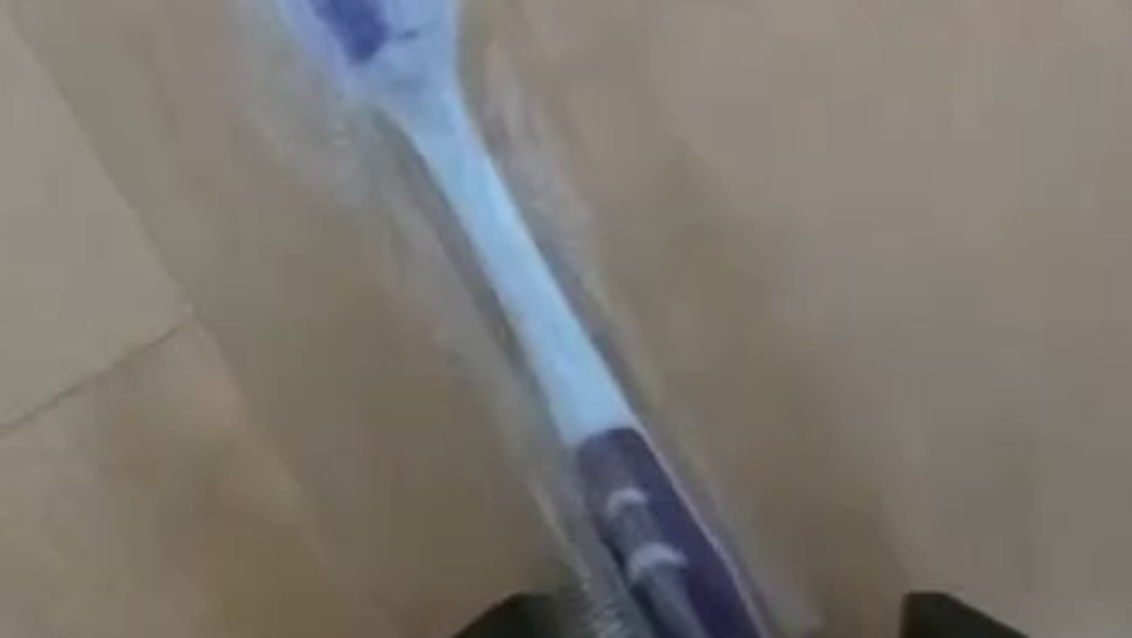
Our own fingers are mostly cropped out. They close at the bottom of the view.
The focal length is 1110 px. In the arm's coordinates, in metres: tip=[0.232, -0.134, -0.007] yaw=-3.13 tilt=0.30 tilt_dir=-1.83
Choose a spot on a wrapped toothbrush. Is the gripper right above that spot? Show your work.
Wrapped toothbrush: at (608, 529)
Spot straight below the gripper: (719, 633)
Offset right in the picture ≈ -0.011 m
Offset up in the picture ≈ 0.010 m
Picture right, in the arm's axes = (cos(yaw), sin(yaw)) = (cos(-3.13), sin(-3.13)) = (-1.000, -0.012)
Picture up, in the arm's axes = (-sin(yaw), cos(yaw)) = (0.012, -1.000)
Move = offset right × picture right + offset up × picture up = -0.011 × (-1.000, -0.012) + 0.010 × (0.012, -1.000) = (0.011, -0.010) m
Target = tip + move = (0.232, -0.134) + (0.011, -0.010) = (0.243, -0.144) m
Length of the move = √(0.011² + (-0.010)²) = 0.015 m
Lined up (within 0.02 m)? 0.015 < 0.02, so yes
